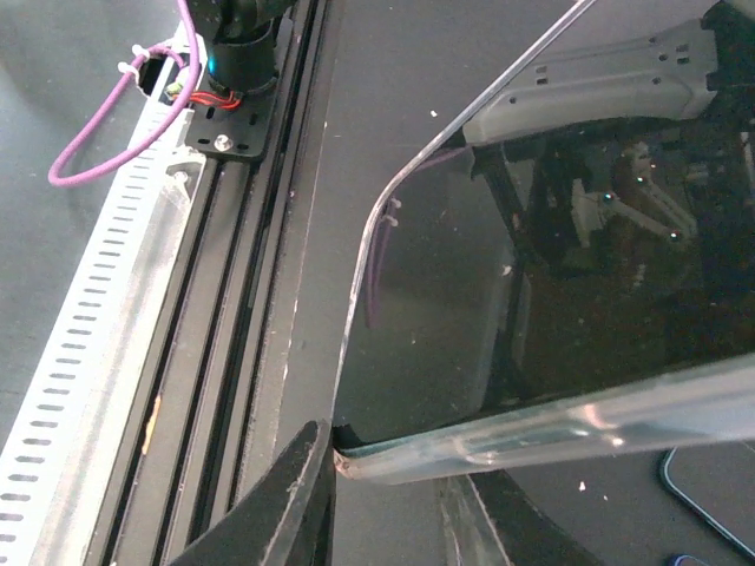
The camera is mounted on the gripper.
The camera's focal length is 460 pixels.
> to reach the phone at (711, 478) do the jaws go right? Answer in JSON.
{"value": true}
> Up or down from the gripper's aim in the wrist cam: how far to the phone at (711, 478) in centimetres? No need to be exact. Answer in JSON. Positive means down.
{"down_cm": 21}
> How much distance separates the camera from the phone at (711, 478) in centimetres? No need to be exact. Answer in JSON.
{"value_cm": 34}
